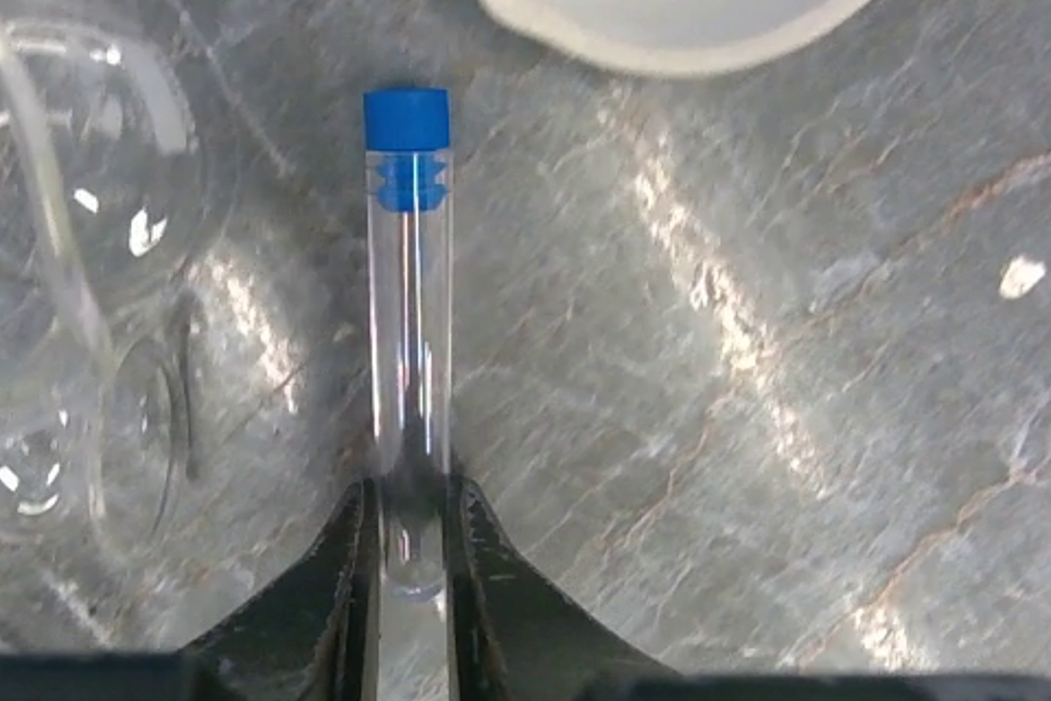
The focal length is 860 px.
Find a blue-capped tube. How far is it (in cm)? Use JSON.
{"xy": [406, 119], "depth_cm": 12.6}
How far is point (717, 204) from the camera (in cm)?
13.7
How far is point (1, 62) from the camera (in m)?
0.131
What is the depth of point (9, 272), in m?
0.140
